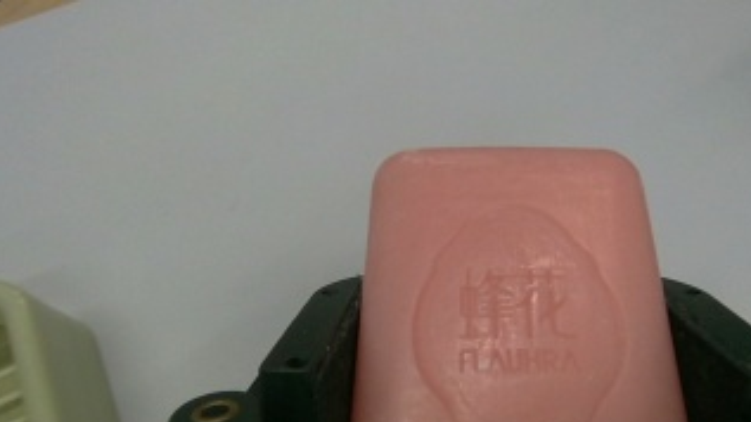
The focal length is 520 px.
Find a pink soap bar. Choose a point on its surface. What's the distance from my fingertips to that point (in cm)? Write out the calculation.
Where the fingertips would meet: pixel (494, 318), depth: about 11.4 cm
Pink soap bar: pixel (522, 356), depth: about 7.9 cm
Forward = object depth - fingertip depth = 7.9 - 11.4 = -3.5 cm
Right of the fingertips: about 0.1 cm
Down from the fingertips: about 0.4 cm
Total distance = sqrt(forward^2 + right^2 + down^2) = sqrt((-3.5)^2 + 0.1^2 + 0.4^2) = 3.5 cm
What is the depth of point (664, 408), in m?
0.078
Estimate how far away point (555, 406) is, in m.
0.076
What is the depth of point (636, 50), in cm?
25.9
